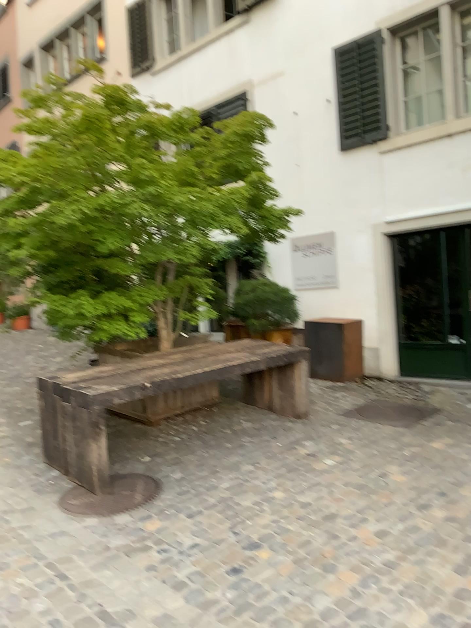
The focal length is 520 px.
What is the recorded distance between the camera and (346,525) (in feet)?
10.3

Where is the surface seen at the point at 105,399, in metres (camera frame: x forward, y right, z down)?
(3.87, -0.97, 0.65)

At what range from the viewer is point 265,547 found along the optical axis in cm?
295

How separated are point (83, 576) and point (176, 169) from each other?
3.21 m

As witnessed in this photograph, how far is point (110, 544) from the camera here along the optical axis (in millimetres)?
3047

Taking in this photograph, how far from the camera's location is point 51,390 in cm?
419

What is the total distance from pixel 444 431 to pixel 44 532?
3.47m

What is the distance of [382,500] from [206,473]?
133cm

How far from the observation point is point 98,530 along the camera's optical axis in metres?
3.23

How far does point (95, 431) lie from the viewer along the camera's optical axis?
381 centimetres

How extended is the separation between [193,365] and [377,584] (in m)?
2.48

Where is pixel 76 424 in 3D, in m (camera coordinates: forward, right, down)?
(3.93, -1.20, 0.84)

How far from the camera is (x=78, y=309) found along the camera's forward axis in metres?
4.52

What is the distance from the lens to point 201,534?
3119 mm

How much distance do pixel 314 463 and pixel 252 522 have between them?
41.2 inches

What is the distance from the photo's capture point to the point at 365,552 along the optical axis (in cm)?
285

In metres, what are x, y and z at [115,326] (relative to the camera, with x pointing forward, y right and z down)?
(4.78, -1.11, 0.13)
